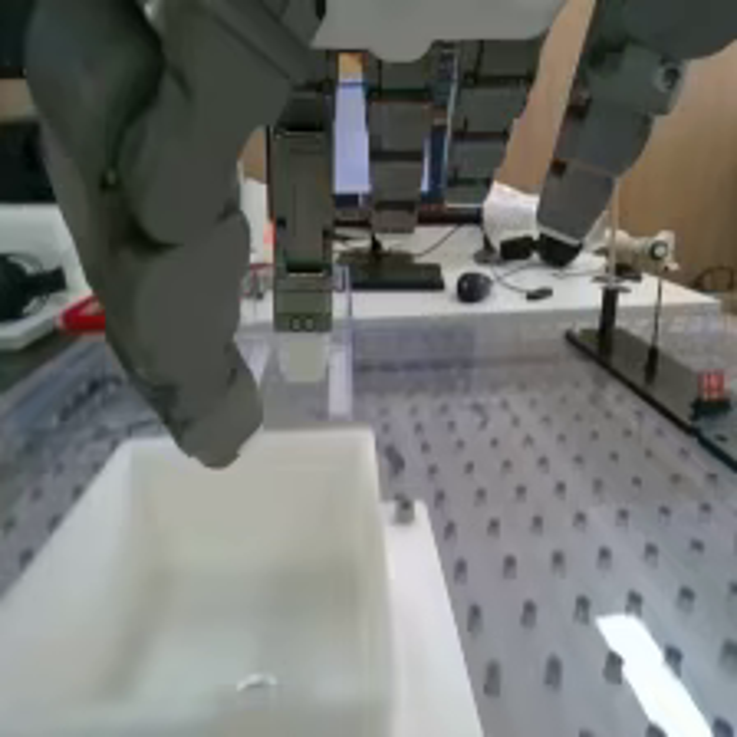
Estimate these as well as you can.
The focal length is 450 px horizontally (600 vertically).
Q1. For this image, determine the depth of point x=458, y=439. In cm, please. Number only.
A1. 31.6

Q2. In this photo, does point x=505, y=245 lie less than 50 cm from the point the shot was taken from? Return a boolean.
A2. False

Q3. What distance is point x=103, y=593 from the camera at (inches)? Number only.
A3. 6.4

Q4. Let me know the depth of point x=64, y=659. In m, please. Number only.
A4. 0.140

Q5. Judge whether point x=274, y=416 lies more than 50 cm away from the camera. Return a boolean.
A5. False

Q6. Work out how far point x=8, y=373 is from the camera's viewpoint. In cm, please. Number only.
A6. 69.2

